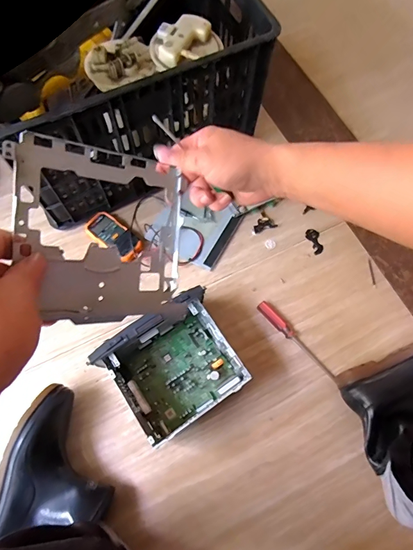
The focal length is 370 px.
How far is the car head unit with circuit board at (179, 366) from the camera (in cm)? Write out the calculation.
Opposite edges: (89, 364), (200, 286)
Actual size ~ 22.7 cm
Size in the image = sqrt((200 - 89)**2 + (364 - 286)**2) = 136 px
Depth = focal length * actual size / size in the image = 370 * 22.7 / 136 = 61.8 cm
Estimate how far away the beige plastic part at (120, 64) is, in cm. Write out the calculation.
Opposite edges: (85, 73), (149, 51)
Actual size ~ 11.6 cm
Size in the image = sqrt((149 - 85)**2 + (73 - 51)**2) = 68 px
Depth = focal length * actual size / size in the image = 370 * 11.6 / 68 = 63.1 cm
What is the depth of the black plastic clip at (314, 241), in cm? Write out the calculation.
Opposite edges: (308, 229), (321, 253)
Actual size ~ 5.8 cm
Size in the image = sqrt((321 - 308)**2 + (253 - 229)**2) = 27 px
Depth = focal length * actual size / size in the image = 370 * 5.8 / 27 = 79.5 cm
